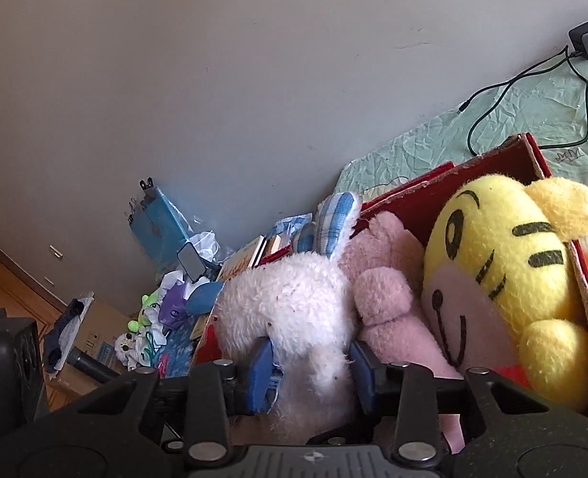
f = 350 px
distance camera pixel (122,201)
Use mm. 1004 millimetres.
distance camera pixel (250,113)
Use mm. 670 millimetres.
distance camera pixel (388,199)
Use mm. 231 millimetres.
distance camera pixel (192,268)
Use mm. 822 millimetres.
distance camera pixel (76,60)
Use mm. 671 millimetres.
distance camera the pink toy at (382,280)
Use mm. 145 millimetres.
